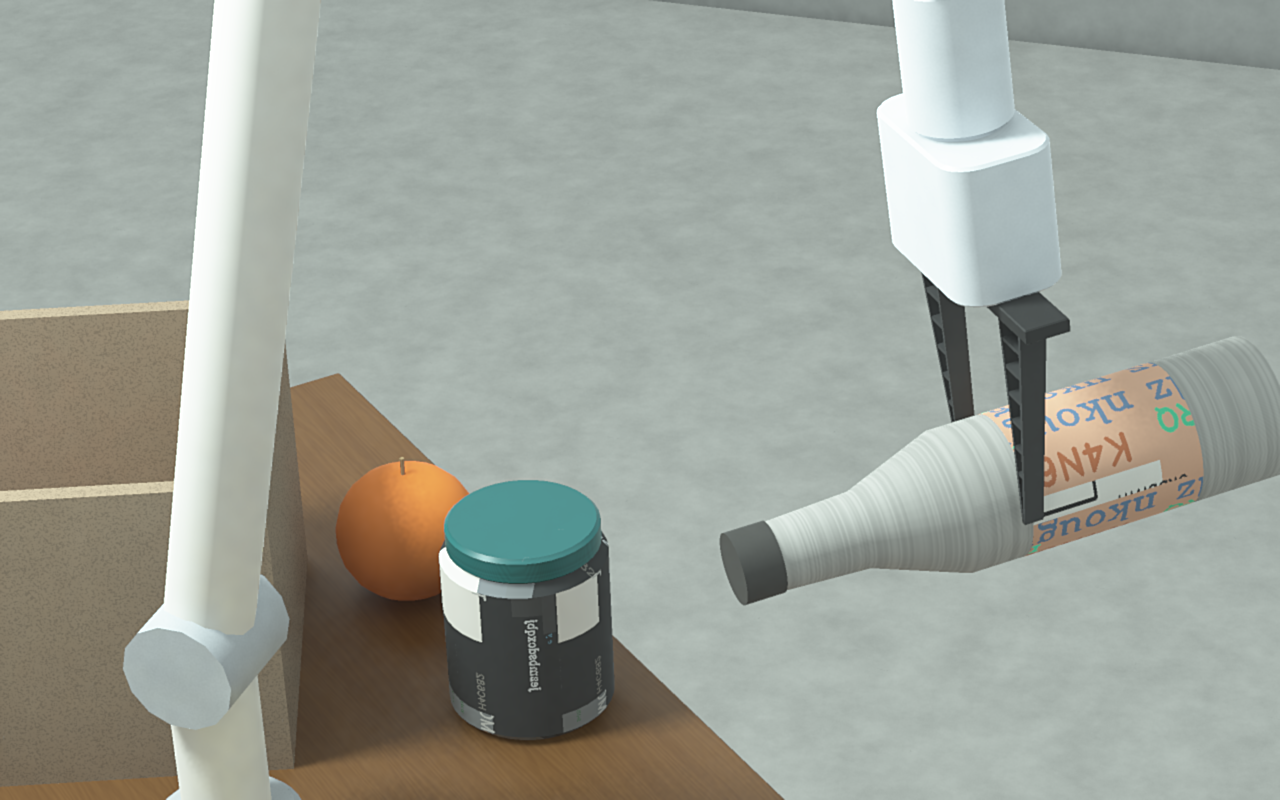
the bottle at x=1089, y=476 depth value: 3.9 feet.
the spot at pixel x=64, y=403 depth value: 5.4 feet.
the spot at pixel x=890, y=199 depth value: 3.8 feet.
